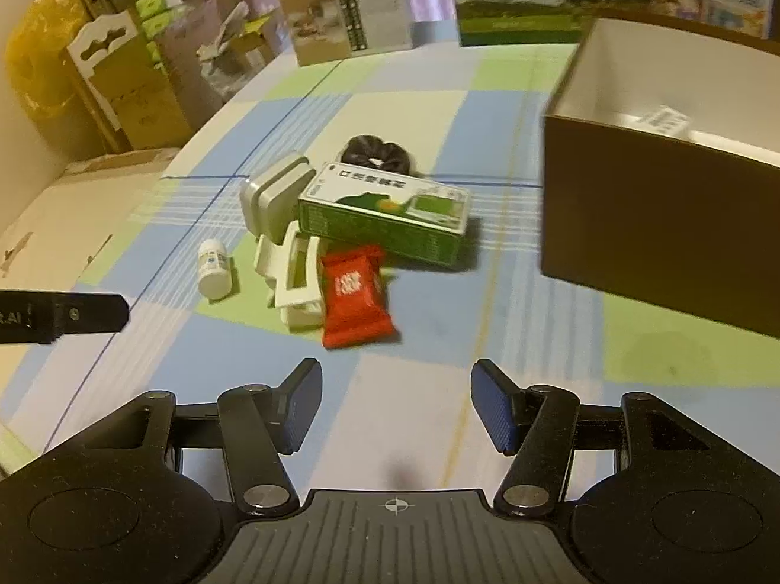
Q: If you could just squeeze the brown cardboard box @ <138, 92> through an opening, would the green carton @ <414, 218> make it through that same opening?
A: Yes.
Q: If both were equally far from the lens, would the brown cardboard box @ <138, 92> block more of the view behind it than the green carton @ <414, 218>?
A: Yes.
